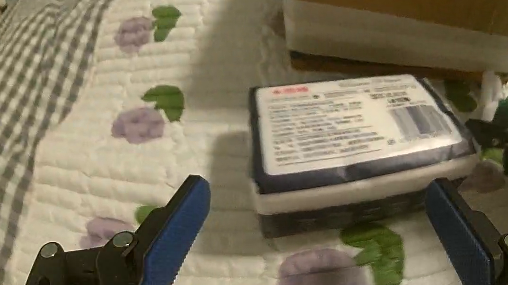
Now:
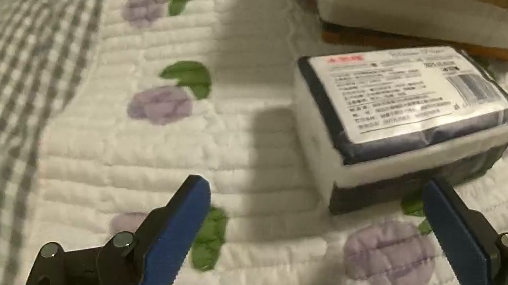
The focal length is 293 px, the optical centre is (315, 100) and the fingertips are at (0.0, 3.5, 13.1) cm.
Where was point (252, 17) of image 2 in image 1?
[227, 43]
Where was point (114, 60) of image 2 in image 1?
[105, 81]
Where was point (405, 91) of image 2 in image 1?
[336, 125]
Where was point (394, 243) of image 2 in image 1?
[327, 271]
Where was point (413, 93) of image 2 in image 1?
[345, 127]
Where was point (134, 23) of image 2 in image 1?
[124, 48]
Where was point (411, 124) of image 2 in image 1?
[333, 159]
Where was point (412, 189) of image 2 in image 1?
[343, 221]
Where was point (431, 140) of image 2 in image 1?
[352, 176]
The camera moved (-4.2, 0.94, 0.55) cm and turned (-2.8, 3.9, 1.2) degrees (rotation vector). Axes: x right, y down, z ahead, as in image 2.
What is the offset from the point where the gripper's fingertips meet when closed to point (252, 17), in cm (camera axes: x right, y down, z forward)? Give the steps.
In image 1: (227, 43)
Lens distortion: small
With the camera's turn undone = (227, 43) rotated by (2.8, -3.9, -1.2) degrees = (202, 29)
Shift in x = 202 - 252 = -50 px
Pixels from centre = 202 - 315 = -113 px
Depth = (focal length * move right - pixels from centre * move ahead) / shift = (293 * (-4.2) - (-113) * 0.55) / (-50) = (-1230.6 - (-62.15)) / (-50) = -1168.45 / (-50) = 23.4 cm
Right of the camera ~ -5.3 cm
Down from the camera ~ -7.0 cm
From the fingertips = (right, down, depth) - fingertips = (-5.3, -7.0, 23.4) - (0.0, 3.5, 13.1) = (-5.3, -10.5, 10.3) cm
If I closed now, would that point be between the fingertips? no
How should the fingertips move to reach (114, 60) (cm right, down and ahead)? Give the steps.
In image 1: (105, 81)
Lens distortion: too large to triangulate
Depth ~ 19.9 cm
Right of the camera ~ -16.6 cm
Down from the camera ~ -3.3 cm
From the fingertips = (right, down, depth) - fingertips = (-16.6, -3.3, 19.9) - (0.0, 3.5, 13.1) = (-16.6, -6.8, 6.8) cm
If I closed now, would that point be between the fingertips? no
